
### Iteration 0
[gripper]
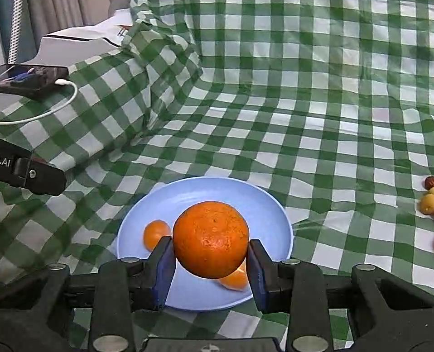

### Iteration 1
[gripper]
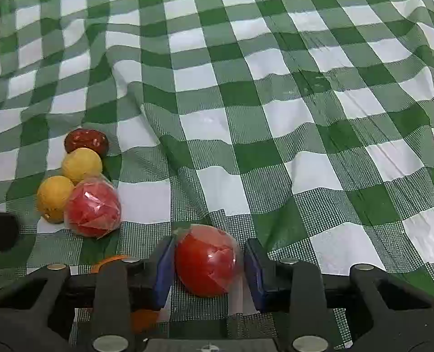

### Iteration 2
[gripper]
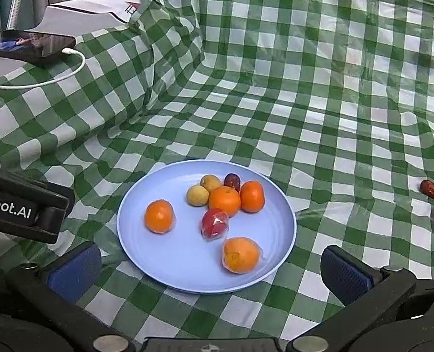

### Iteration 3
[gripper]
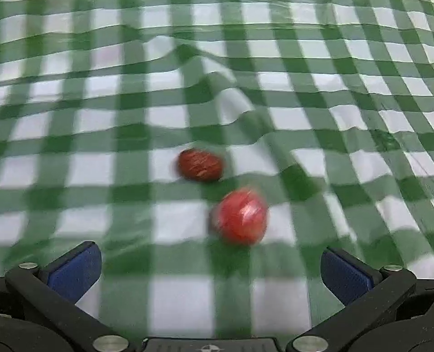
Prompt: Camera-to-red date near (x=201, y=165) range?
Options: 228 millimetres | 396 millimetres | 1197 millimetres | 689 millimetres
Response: 228 millimetres

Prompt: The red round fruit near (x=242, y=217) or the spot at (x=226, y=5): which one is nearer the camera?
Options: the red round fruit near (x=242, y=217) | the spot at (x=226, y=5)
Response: the red round fruit near (x=242, y=217)

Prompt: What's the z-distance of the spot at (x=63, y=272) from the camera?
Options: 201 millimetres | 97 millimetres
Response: 97 millimetres

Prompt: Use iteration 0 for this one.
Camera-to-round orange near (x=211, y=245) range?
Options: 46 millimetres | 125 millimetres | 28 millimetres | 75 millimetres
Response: 125 millimetres

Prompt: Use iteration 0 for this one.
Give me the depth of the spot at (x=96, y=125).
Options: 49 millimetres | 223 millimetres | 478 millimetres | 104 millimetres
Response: 478 millimetres

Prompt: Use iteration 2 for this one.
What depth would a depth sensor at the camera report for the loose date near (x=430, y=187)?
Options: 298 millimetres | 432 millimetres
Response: 432 millimetres

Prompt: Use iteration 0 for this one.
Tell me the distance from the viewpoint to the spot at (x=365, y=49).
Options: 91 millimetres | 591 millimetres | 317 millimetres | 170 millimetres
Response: 591 millimetres

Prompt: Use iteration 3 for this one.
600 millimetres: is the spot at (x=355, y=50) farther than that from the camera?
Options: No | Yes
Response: No

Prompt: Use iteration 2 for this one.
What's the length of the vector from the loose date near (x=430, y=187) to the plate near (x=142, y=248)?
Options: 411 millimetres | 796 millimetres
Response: 411 millimetres

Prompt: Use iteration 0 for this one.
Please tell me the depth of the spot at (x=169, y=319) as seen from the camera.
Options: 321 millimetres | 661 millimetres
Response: 321 millimetres

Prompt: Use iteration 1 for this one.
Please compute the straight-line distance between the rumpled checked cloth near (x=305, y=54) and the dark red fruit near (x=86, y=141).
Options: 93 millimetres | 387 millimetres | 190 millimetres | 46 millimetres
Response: 190 millimetres

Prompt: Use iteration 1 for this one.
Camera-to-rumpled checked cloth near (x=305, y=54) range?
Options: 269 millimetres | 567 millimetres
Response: 269 millimetres

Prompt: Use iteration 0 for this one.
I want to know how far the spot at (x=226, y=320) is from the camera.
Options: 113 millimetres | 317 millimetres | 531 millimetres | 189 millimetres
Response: 317 millimetres

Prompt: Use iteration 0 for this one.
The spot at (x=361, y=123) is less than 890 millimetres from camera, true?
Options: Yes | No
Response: Yes

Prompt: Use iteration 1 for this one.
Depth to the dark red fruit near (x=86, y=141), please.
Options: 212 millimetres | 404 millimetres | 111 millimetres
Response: 212 millimetres

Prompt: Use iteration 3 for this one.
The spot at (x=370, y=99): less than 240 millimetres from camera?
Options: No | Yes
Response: No

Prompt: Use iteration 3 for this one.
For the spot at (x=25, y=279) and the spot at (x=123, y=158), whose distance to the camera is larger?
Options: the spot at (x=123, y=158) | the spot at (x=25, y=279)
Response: the spot at (x=123, y=158)

